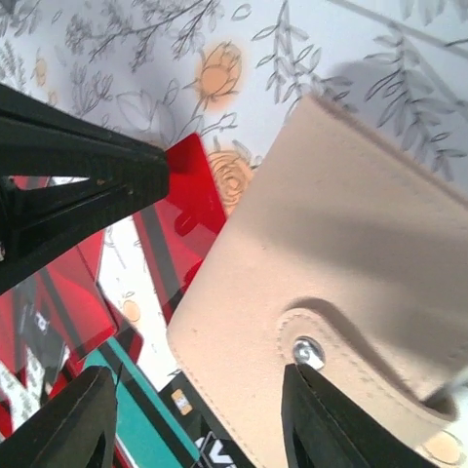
### Tell me the along-axis distance from the gripper's tips to the tan card holder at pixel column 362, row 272. [cm] Roughly is fine.
2

### Does the tan card holder lie left or right of the jaws?
right

### To center the gripper's aim on the tan card holder, which vertical direction in the camera picture?
up

